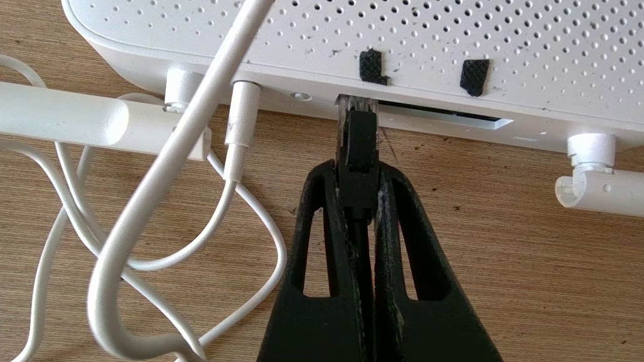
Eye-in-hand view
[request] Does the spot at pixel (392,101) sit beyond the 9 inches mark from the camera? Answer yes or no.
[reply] No
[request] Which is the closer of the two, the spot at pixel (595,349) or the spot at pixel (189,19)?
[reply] The spot at pixel (189,19) is nearer the lens.
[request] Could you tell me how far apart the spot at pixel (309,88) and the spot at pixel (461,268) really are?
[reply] Close to 3.3 inches.
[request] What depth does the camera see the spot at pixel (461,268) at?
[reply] Looks like 5.8 inches.
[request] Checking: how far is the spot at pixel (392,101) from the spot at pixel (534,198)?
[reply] Around 2.7 inches, point to point.
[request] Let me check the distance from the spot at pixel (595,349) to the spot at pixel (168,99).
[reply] Just about 6.8 inches.
